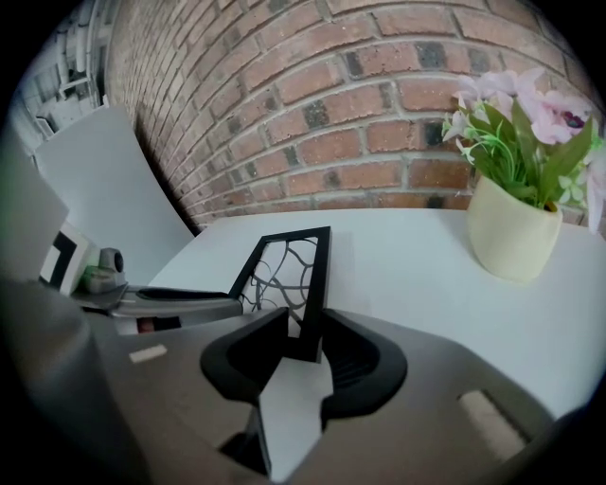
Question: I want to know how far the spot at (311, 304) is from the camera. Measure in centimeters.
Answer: roughly 12.0 cm

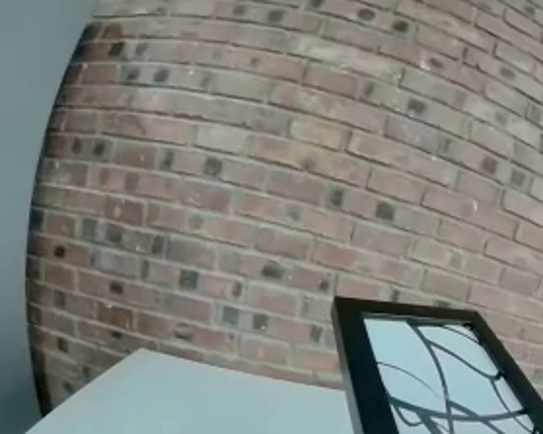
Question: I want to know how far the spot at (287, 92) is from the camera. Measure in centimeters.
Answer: roughly 63.2 cm

